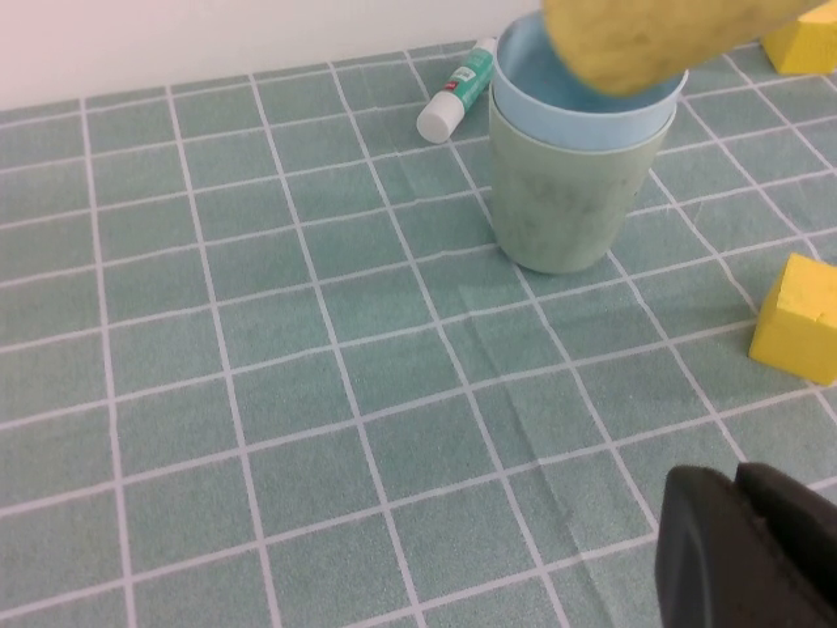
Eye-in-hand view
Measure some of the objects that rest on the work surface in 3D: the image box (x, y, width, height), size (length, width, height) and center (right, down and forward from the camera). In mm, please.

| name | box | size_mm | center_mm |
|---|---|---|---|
| green cup | [489, 93, 186, 180] | [71, 24, 83] | [63, -44, 357] |

